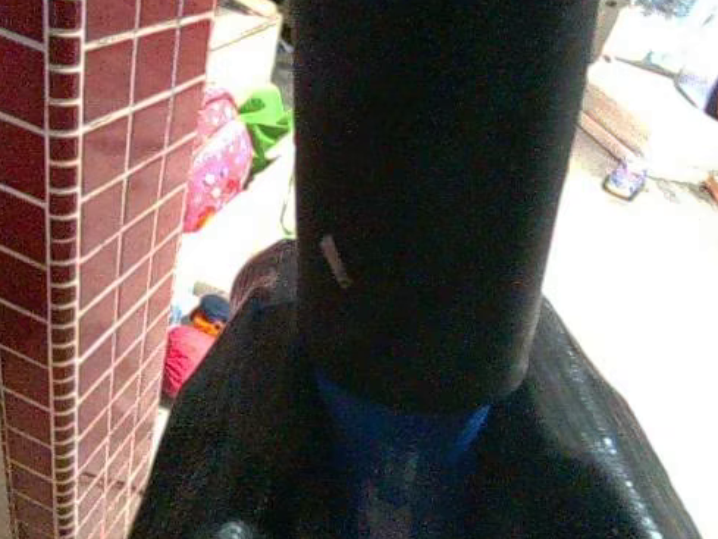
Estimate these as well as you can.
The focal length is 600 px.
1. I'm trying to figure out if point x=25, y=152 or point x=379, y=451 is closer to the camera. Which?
point x=379, y=451
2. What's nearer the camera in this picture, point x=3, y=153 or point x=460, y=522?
point x=460, y=522
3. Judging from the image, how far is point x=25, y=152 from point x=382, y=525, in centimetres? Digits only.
31.4
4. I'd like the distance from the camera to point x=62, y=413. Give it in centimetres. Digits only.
43.3
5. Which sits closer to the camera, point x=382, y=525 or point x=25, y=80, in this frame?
point x=382, y=525
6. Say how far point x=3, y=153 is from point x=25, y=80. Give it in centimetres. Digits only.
5.2
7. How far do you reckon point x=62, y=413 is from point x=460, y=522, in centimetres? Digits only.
43.5
